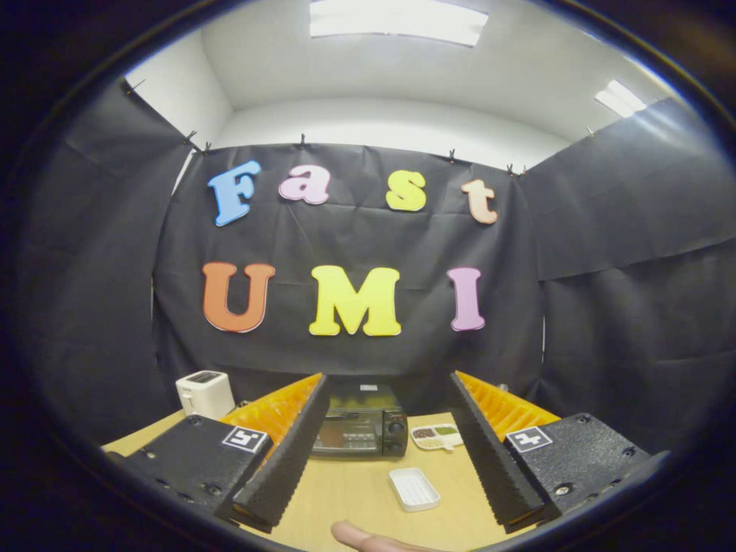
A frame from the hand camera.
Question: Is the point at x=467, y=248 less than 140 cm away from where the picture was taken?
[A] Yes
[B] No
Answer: A

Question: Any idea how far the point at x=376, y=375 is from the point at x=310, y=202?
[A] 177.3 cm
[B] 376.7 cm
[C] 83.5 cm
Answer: C

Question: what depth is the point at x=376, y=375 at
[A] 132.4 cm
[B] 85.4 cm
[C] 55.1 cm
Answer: B

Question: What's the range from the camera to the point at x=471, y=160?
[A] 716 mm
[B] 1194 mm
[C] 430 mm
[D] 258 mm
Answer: B

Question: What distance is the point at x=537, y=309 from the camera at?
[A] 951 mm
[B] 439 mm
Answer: A

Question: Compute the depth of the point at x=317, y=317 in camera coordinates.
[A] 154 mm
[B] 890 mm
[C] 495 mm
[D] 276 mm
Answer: B

